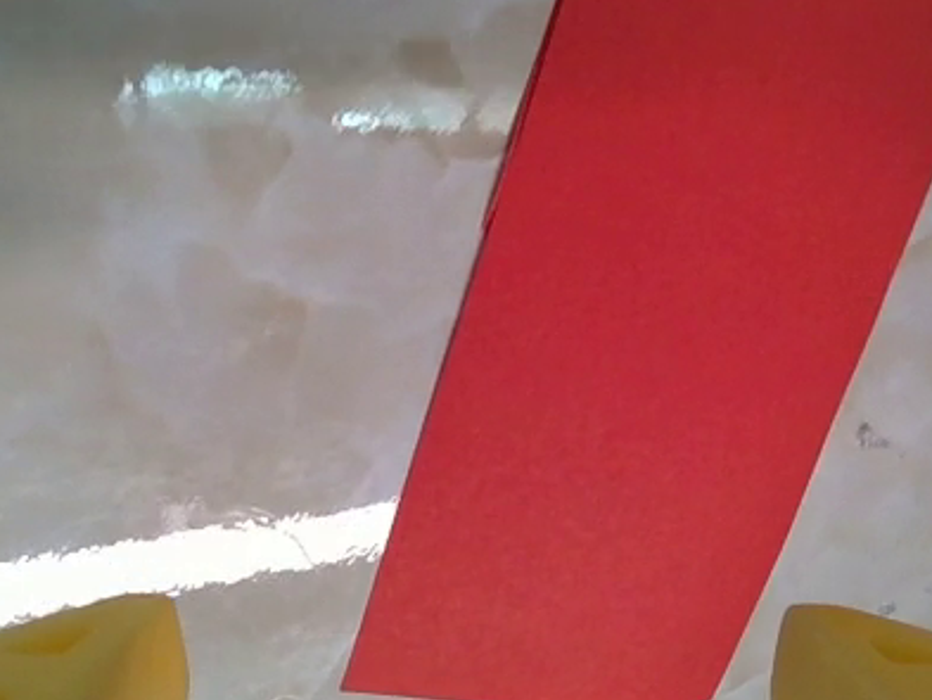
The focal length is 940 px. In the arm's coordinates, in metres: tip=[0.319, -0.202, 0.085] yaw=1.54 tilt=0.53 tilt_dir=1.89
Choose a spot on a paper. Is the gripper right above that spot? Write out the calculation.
Paper: at (715, 226)
Spot straight below the gripper: (268, 404)
Offset right in the picture: about 0.090 m
Offset up in the picture: about 0.023 m
Picture right, in the arm's axes = (cos(yaw), sin(yaw)) = (cos(1.54), sin(1.54)) = (0.031, 1.000)
Picture up, in the arm's axes = (-sin(yaw), cos(yaw)) = (-1.000, 0.031)
Move = offset right * picture right + offset up * picture up = 0.090 * (0.031, 1.000) + 0.023 * (-1.000, 0.031) = (-0.020, 0.091) m
Goal = tip + move = (0.319, -0.202) + (-0.020, 0.091) = (0.299, -0.111) m
Distance to move = sqrt((-0.020)^2 + 0.091^2) = 0.093 m
Lined up (within 0.02 m)? 0.093 >= 0.02, so no
